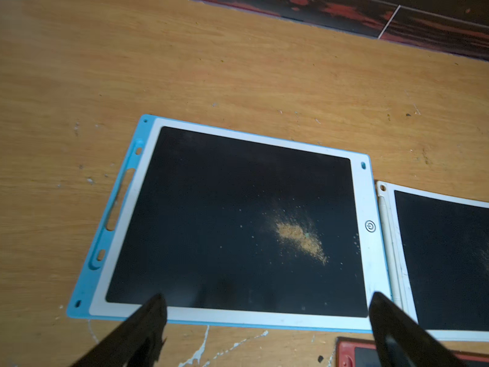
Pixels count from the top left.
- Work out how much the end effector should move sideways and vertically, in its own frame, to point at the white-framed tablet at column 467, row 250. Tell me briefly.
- Go 0.245 metres right and 0.088 metres down.
